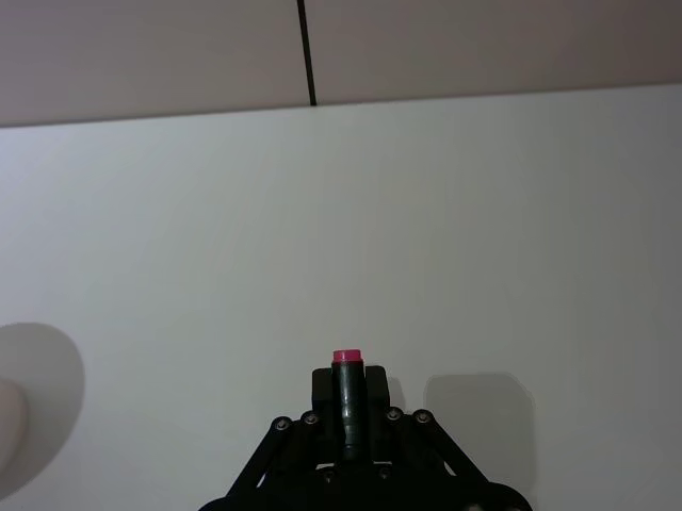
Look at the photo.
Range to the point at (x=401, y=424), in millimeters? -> 140 mm or so.
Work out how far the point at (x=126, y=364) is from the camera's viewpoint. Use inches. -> 9.3 in.
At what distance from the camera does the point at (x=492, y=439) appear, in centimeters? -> I'd estimate 21.5 cm.
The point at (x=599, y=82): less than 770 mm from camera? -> yes
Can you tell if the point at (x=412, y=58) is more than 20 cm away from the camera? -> yes
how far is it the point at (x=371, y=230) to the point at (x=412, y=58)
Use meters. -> 0.126 m or so.
